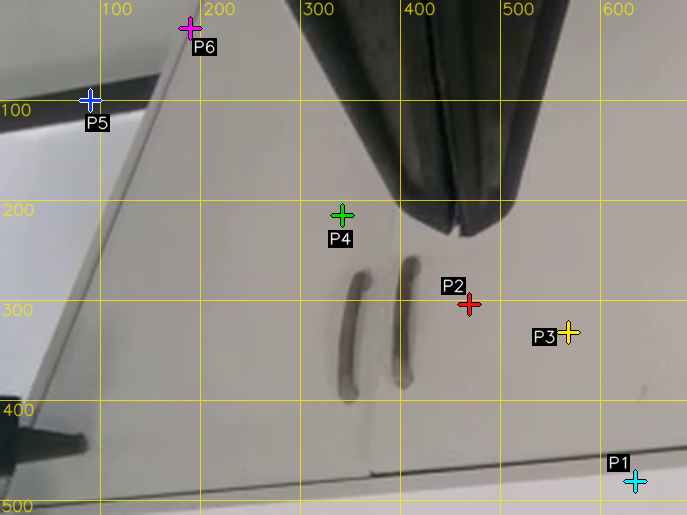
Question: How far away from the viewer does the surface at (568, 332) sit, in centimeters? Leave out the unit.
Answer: 49.6

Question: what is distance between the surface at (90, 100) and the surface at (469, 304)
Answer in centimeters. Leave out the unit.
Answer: 98.2

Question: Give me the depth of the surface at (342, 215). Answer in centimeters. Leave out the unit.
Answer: 62.9

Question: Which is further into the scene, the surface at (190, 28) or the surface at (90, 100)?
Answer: surface at (90, 100)

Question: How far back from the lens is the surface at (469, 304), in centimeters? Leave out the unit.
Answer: 53.6

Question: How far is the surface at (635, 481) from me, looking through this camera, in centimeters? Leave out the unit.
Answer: 44.4

